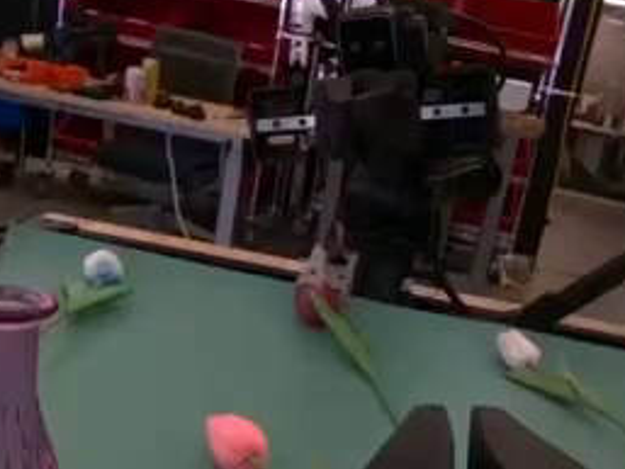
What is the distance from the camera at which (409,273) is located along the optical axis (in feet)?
2.539

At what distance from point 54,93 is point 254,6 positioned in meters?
1.349

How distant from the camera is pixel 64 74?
3.041 m

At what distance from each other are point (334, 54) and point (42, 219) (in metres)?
0.417

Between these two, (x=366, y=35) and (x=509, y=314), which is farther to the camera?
(x=509, y=314)

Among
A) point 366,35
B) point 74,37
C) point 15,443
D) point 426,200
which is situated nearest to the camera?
point 15,443

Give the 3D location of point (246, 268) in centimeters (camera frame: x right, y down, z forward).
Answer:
(-6.7, 3.7, 84.2)

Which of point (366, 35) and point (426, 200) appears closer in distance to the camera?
point (366, 35)

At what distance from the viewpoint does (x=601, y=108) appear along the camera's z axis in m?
5.087

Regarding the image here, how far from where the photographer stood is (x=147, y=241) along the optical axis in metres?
0.864

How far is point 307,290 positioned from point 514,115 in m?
2.082

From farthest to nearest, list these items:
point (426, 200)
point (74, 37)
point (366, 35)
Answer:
1. point (74, 37)
2. point (426, 200)
3. point (366, 35)

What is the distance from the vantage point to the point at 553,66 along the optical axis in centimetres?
395.8

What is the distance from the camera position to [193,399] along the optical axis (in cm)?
54.0

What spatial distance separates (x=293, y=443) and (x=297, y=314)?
23.6 cm

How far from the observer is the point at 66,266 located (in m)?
0.749

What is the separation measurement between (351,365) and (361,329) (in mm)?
73

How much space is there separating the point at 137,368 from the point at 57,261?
0.227 meters

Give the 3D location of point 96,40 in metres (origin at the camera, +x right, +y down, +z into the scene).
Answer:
(-0.887, -0.800, 3.474)

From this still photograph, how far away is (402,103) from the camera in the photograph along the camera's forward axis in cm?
55.8

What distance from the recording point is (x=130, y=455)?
0.461 meters

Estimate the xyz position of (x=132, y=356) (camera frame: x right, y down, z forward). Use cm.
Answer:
(-13.2, 9.1, 59.7)
